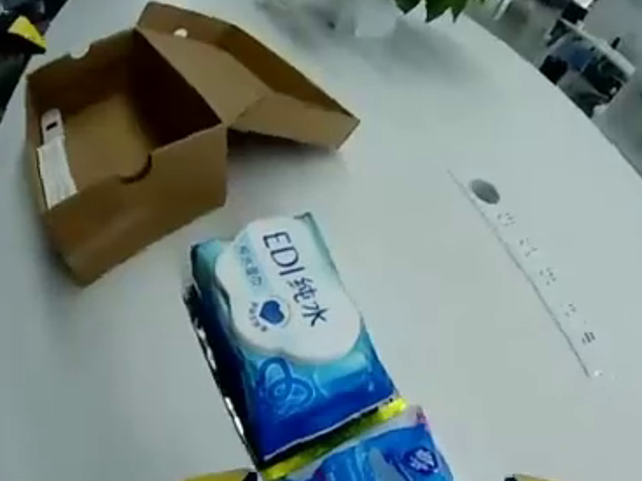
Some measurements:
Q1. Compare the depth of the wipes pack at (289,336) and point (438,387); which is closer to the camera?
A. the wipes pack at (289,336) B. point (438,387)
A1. A. the wipes pack at (289,336)

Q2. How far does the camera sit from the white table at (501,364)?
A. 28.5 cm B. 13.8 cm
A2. A. 28.5 cm

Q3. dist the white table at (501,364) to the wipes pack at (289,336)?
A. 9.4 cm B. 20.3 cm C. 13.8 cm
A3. B. 20.3 cm

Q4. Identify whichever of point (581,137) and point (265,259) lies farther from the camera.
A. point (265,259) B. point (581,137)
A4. B. point (581,137)

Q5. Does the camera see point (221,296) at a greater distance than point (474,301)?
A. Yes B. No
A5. B. No

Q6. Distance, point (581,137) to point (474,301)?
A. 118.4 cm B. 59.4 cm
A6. B. 59.4 cm

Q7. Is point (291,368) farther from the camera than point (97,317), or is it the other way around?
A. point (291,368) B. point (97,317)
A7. B. point (97,317)

